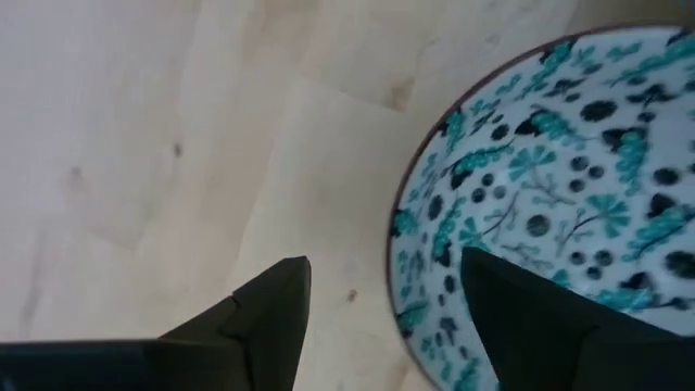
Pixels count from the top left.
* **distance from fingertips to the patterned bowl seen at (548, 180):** 7.6 cm.
